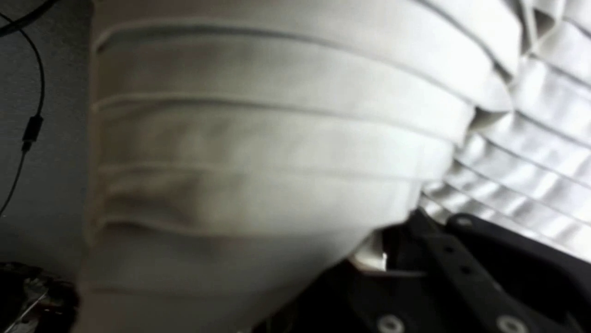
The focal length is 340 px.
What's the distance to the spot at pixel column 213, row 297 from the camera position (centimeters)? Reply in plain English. The distance from the camera to the spot at pixel column 213, row 297 is 8.5 cm.
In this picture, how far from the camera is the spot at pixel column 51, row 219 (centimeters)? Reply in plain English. The z-distance from the camera to the spot at pixel column 51, row 219 is 155.3 cm.
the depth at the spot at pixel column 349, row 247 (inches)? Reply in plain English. The camera sees the spot at pixel column 349, row 247 at a depth of 3.8 in.
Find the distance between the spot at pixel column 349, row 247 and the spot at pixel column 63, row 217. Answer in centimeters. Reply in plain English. Going straight from the spot at pixel column 349, row 247 to the spot at pixel column 63, row 217 covers 179.7 cm.
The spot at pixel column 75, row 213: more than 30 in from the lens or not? yes
